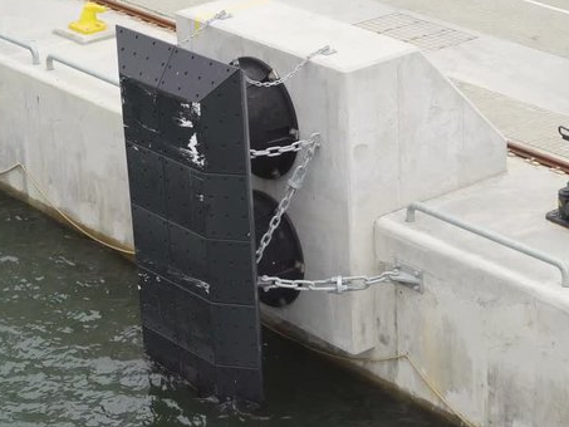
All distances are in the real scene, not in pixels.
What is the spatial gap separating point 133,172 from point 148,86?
3.58ft

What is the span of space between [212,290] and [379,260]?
1.67 m

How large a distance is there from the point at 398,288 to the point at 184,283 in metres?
2.12

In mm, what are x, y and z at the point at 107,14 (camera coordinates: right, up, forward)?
(-2461, 2767, 21793)

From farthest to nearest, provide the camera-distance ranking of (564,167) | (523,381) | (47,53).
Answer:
(47,53) → (564,167) → (523,381)

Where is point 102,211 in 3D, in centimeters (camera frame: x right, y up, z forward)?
(-221, 2, 1901)

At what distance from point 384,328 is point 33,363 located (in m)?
3.81

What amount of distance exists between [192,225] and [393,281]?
203cm

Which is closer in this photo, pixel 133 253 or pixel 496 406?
pixel 496 406

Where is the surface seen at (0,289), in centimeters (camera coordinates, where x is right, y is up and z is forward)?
(-328, -88, 1816)

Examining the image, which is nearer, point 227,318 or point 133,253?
point 227,318

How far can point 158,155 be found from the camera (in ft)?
50.2

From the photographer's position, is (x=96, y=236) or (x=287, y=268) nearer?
(x=287, y=268)

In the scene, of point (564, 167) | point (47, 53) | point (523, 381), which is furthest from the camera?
point (47, 53)

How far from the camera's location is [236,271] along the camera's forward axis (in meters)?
14.9

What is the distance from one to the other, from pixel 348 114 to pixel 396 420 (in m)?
3.08

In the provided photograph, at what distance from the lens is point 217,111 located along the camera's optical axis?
14.3 metres

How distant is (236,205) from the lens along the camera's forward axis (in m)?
14.6

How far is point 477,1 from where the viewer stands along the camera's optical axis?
73.9 feet

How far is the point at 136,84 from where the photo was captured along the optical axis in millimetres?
15315

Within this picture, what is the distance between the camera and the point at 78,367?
16472 millimetres

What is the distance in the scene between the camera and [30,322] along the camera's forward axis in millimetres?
17452

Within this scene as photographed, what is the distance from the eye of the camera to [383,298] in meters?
15.5
